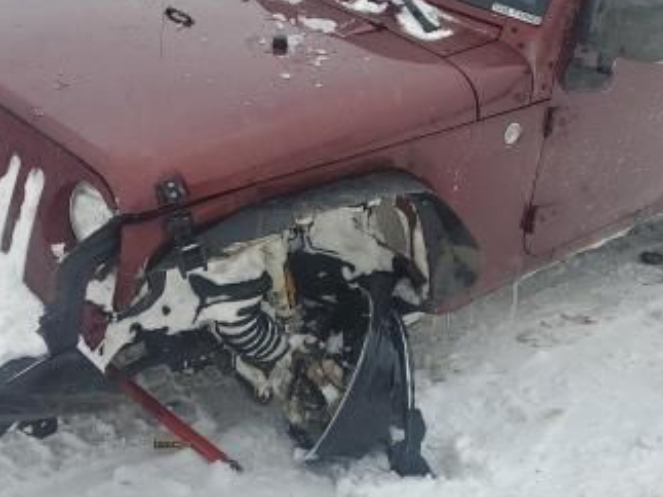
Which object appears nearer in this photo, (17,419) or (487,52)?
(17,419)

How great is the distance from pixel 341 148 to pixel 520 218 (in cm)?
84

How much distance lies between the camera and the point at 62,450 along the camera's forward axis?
128 inches

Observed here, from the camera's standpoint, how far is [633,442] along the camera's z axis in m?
3.47

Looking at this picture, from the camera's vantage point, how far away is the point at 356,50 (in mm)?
2979

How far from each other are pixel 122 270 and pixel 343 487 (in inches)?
42.8

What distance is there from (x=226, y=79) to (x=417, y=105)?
52 cm

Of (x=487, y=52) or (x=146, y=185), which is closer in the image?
(x=146, y=185)

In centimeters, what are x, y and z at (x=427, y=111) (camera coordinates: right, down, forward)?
(26, -37, 284)

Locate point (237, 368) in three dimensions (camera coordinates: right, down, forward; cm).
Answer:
(-28, 35, 308)

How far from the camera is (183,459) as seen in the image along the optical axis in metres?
3.24

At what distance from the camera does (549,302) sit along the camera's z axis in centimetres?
435

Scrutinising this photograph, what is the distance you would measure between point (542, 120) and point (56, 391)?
162 centimetres

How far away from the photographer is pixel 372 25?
3.16 meters

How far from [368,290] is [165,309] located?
636 mm

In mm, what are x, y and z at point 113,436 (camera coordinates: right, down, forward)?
(-685, 589, 3336)

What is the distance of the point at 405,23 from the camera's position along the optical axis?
10.3ft

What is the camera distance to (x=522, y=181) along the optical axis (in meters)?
3.19

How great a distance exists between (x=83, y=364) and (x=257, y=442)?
2.97ft

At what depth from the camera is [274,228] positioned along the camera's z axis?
2.49m

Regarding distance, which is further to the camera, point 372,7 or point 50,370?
point 372,7
